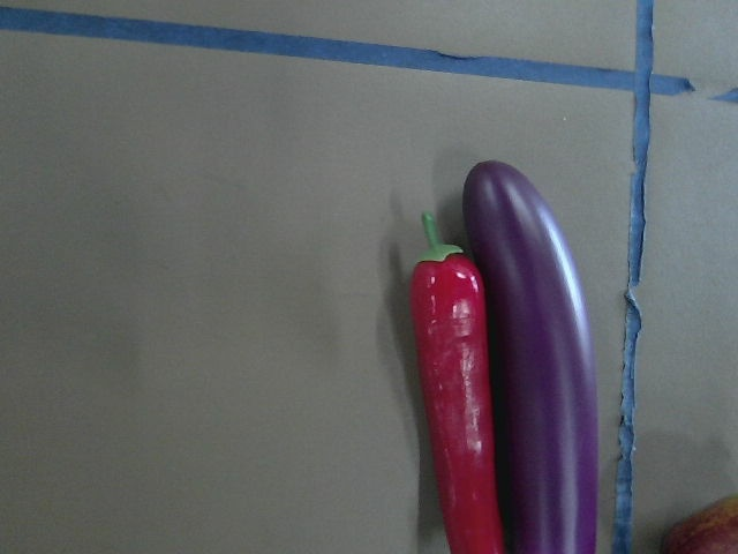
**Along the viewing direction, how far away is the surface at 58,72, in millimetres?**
About 235 mm from the camera.

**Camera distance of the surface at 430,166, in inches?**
Somewhere near 10.2 in.

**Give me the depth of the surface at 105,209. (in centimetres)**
It's 23.8 cm away.

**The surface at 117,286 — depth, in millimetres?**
Maybe 239 mm.

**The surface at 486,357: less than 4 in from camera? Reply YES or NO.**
NO.

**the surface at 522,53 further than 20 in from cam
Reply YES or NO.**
NO.

